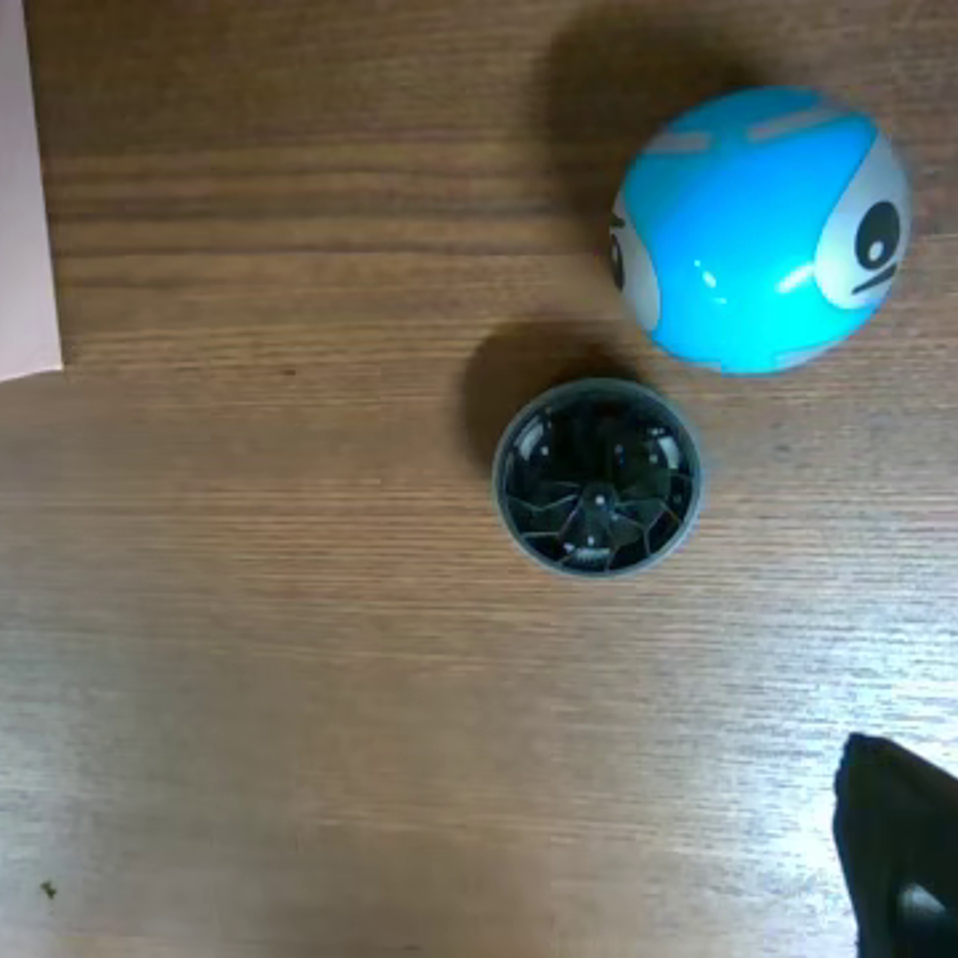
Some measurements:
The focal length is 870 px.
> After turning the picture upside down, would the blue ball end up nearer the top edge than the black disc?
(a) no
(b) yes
(a)
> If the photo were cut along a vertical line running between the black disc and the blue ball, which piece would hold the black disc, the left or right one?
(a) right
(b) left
(b)
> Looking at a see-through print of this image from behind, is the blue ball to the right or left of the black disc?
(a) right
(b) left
(b)
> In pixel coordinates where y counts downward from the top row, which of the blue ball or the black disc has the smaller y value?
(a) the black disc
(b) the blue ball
(b)
